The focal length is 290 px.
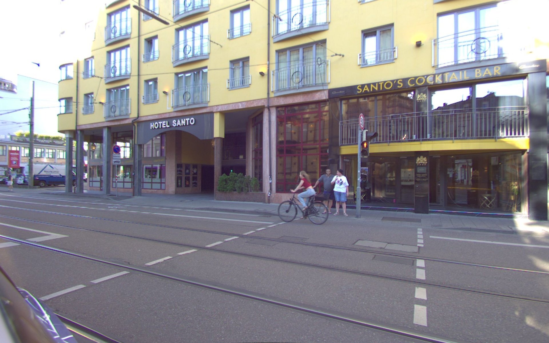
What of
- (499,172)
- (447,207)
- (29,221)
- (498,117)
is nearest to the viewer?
(29,221)

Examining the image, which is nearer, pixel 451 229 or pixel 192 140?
pixel 451 229

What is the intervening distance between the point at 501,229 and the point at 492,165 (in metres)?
10.1

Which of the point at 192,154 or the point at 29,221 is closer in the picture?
the point at 29,221

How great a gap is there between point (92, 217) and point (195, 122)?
829 centimetres

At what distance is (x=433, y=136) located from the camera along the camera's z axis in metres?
11.4

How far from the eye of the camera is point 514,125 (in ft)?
33.7

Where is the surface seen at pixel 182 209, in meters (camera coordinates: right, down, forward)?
(-4.26, 1.82, 13.80)

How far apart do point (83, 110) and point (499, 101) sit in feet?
85.3

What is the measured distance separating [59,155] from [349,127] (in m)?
58.5

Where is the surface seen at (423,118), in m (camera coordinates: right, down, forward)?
(5.92, -1.96, 11.01)

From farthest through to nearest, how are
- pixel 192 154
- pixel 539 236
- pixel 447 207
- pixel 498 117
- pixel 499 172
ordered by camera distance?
pixel 192 154
pixel 499 172
pixel 447 207
pixel 498 117
pixel 539 236

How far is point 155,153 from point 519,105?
22.1m

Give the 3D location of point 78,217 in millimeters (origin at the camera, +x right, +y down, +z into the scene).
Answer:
(-7001, 1664, 10437)

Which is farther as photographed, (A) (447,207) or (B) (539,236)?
(A) (447,207)

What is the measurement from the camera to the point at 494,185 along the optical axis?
15.0 meters

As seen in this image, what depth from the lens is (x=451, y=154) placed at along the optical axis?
40.8 ft

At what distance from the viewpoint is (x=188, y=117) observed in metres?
17.2

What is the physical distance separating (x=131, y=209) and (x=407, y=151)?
12.4 meters

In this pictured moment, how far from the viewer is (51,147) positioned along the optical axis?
5097 centimetres

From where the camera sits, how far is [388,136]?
12153 millimetres

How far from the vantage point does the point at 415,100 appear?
11642 millimetres

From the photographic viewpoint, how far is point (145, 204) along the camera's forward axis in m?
15.8
